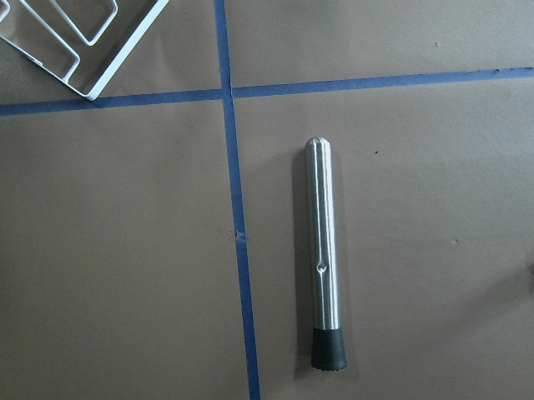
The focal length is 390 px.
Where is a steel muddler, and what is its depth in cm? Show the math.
Position in the image: (324, 259)
Edges: (322, 137), (329, 370)
Size in pixels = √((329 - 322)² + (370 - 137)²) = 233 px
True size ≈ 20.6 cm
Distance = focal length · true size / size in pixels = 390 · 20.6 / 233 = 34.5 cm
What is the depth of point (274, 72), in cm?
36.4
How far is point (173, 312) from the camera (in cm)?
35.6
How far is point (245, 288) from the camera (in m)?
0.360
